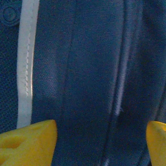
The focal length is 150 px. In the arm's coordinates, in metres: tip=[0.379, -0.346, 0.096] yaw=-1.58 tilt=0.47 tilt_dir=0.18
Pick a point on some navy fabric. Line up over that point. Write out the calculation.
Navy fabric: at (91, 59)
Where the gripper would land: (101, 128)
Gap right in the picture ≈ -0.006 m
Gap up in the picture ≈ 0.043 m
Picture right, in the arm's axes = (cos(yaw), sin(yaw)) = (cos(-1.58), sin(-1.58)) = (-0.009, -1.000)
Picture up, in the arm's axes = (-sin(yaw), cos(yaw)) = (1.000, -0.009)
Move = gap right × picture right + gap up × picture up = -0.006 × (-0.009, -1.000) + 0.043 × (1.000, -0.009) = (0.043, 0.006) m
Goal = tip + move = (0.379, -0.346) + (0.043, 0.006) = (0.422, -0.340) m
Length of the move = √(0.043² + 0.006²) = 0.043 m
Already lined up (within 0.02 m)? 0.043 ≥ 0.02, so no
